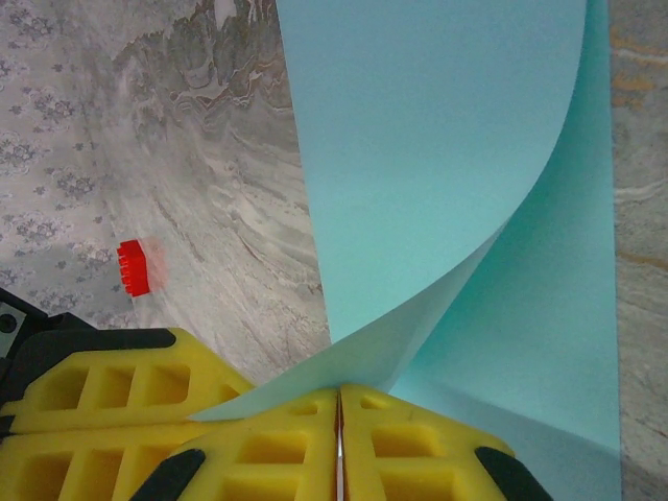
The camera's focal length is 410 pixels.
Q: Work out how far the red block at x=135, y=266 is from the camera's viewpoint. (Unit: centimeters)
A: About 46.2 centimetres.
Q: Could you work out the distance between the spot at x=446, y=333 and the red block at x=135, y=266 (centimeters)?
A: About 43.3 centimetres.
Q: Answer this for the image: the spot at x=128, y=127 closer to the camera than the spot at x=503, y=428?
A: No.
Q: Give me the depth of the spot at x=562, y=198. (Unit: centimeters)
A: About 8.1 centimetres.
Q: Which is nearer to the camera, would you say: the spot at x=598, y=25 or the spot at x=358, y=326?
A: The spot at x=598, y=25.
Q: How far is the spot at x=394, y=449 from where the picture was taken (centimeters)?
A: About 7.2 centimetres.
